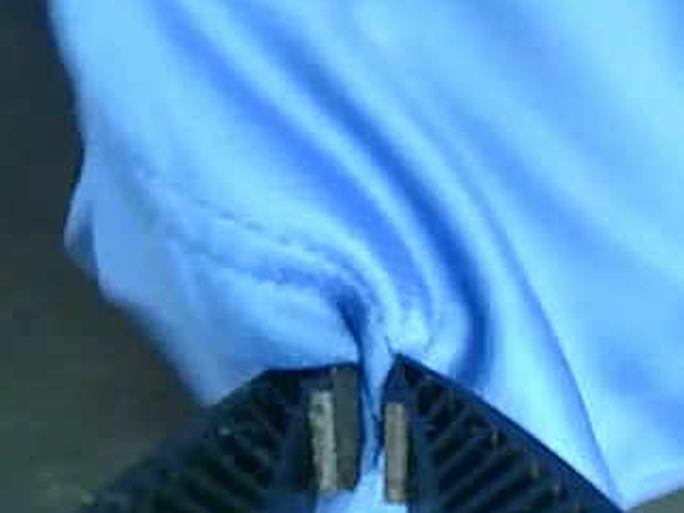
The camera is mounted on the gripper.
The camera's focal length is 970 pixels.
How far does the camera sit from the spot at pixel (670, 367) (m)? Depth: 0.156 m.
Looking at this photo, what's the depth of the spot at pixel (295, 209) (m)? 0.141 m, roughly.
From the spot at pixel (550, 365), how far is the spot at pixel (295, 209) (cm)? Around 4.9 cm.
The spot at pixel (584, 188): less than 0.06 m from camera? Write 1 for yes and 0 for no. 0
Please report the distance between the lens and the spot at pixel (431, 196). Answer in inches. Roughly 5.7 in from the viewpoint.
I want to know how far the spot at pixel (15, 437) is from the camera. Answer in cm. Roughly 18.7 cm.
